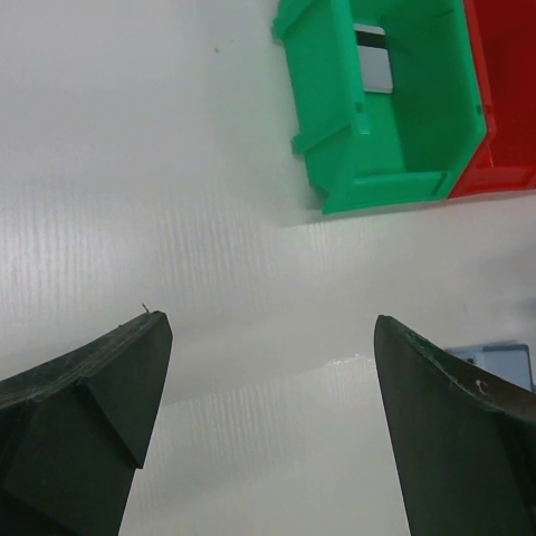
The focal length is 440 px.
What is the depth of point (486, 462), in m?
0.07
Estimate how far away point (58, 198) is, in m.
0.25
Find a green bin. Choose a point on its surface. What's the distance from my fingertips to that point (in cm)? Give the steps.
Where the fingertips would meet: pixel (270, 319), depth ≈ 15.0 cm
Green bin: pixel (376, 150), depth ≈ 36.3 cm
Forward = object depth − fingertip depth = 36.3 − 15.0 = 21.3 cm
Right of the fingertips ≈ 8.2 cm
Down from the fingertips ≈ -11.8 cm
Distance = √(forward² + right² + down²) = √(21.3² + 8.2² + (-11.8)²) = 25.7 cm
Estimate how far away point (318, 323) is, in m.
0.33
